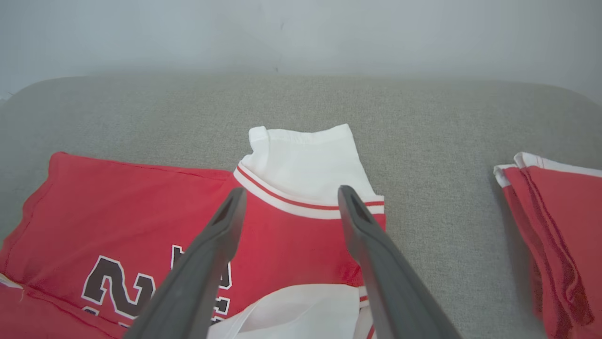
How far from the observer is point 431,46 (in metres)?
0.40

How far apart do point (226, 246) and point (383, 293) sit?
0.06 meters

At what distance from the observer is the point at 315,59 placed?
17.95 inches

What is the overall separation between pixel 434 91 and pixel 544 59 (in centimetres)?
27.8

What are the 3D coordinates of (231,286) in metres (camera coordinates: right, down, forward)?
(-0.063, 0.092, 0.208)

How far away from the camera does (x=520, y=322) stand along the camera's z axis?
0.590 feet

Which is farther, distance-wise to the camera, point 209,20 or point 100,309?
point 209,20

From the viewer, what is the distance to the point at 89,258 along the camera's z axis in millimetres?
238

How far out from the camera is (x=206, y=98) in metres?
0.34

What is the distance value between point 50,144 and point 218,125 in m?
0.26

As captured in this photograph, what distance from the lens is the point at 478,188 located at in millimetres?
232

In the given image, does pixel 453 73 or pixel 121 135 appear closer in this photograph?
pixel 121 135

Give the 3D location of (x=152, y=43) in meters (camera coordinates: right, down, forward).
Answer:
(-0.314, -0.300, 0.476)

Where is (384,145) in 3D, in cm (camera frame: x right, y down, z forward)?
(9.4, -4.7, 26.4)

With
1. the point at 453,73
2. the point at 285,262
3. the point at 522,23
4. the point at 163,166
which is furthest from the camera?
the point at 453,73

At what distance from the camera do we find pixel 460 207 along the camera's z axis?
0.23 meters

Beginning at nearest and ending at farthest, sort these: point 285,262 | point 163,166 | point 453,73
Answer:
point 285,262 < point 163,166 < point 453,73

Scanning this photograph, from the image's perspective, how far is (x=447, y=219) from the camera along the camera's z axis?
8.67 inches

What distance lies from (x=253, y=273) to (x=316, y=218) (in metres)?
0.08

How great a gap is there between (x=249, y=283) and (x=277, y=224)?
59 mm

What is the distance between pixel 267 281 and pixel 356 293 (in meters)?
0.08

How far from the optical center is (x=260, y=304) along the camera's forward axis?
0.605 ft

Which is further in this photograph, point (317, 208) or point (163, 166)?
point (163, 166)
